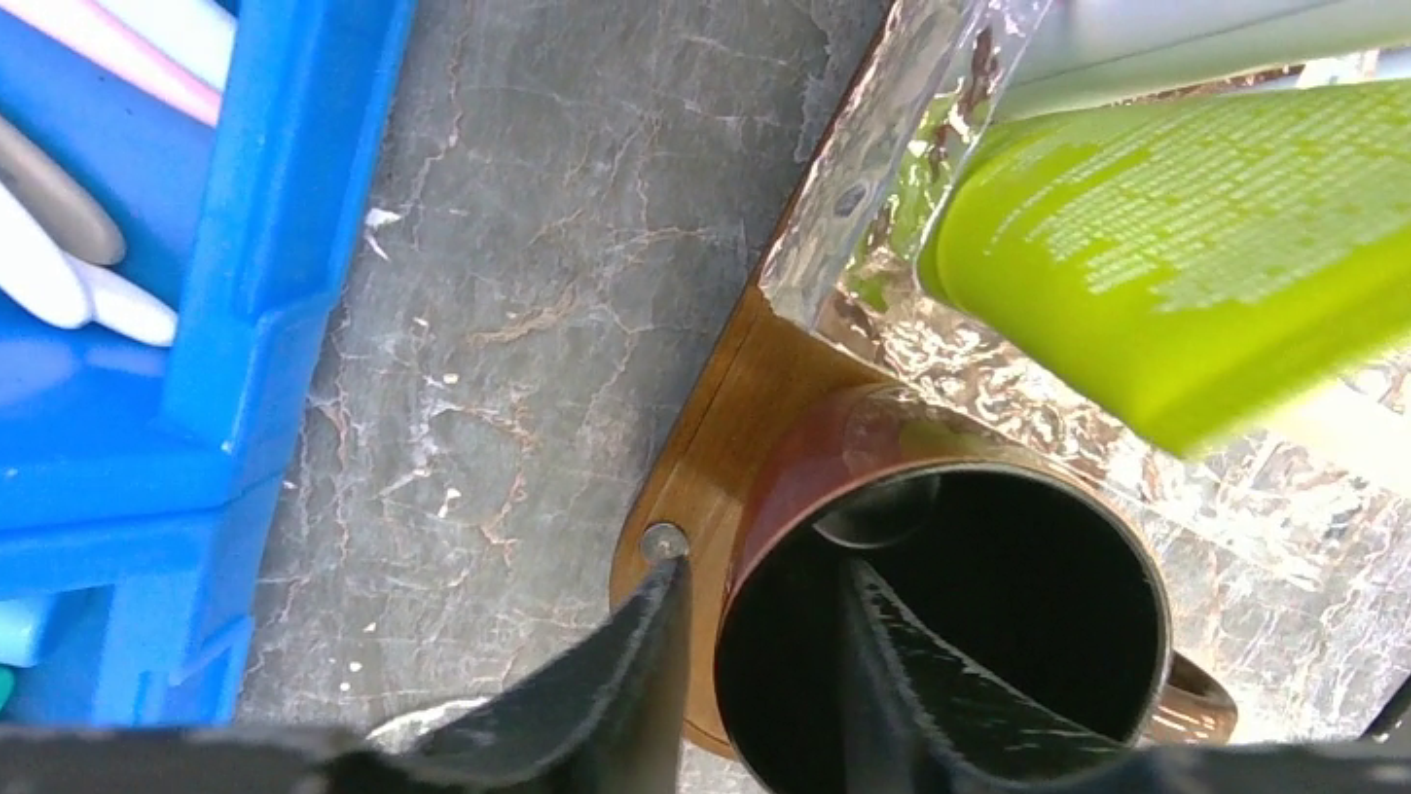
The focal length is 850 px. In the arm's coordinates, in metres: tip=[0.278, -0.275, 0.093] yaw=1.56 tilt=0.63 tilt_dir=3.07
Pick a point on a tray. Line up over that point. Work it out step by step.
Tray: pixel (705, 438)
Where the gripper would land: (755, 487)
Offset right in the picture ≈ -0.012 m
Offset up in the picture ≈ 0.013 m
Picture right, in the arm's axes = (cos(yaw), sin(yaw)) = (cos(1.56), sin(1.56)) = (0.011, 1.000)
Picture up, in the arm's axes = (-sin(yaw), cos(yaw)) = (-1.000, 0.011)
Move = offset right * picture right + offset up * picture up = -0.012 * (0.011, 1.000) + 0.013 * (-1.000, 0.011) = (-0.013, -0.012) m
Goal = tip + move = (0.278, -0.275) + (-0.013, -0.012) = (0.265, -0.287) m
Length of the move = sqrt((-0.013)^2 + (-0.012)^2) = 0.018 m
Already lined up (within 0.02 m)? 0.018 < 0.02, so yes
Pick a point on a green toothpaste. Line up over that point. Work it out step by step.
Green toothpaste: pixel (1260, 234)
Where the gripper would land: (755, 487)
Offset right in the picture ≈ 0.034 m
Offset up in the picture ≈ 0.057 m
Picture right, in the arm's axes = (cos(yaw), sin(yaw)) = (cos(1.56), sin(1.56)) = (0.011, 1.000)
Picture up, in the arm's axes = (-sin(yaw), cos(yaw)) = (-1.000, 0.011)
Move = offset right * picture right + offset up * picture up = 0.034 * (0.011, 1.000) + 0.057 * (-1.000, 0.011) = (-0.057, 0.035) m
Goal = tip + move = (0.278, -0.275) + (-0.057, 0.035) = (0.221, -0.240) m
Length of the move = sqrt((-0.057)^2 + 0.035^2) = 0.067 m
Already lined up (within 0.02 m)? 0.067 >= 0.02, so no
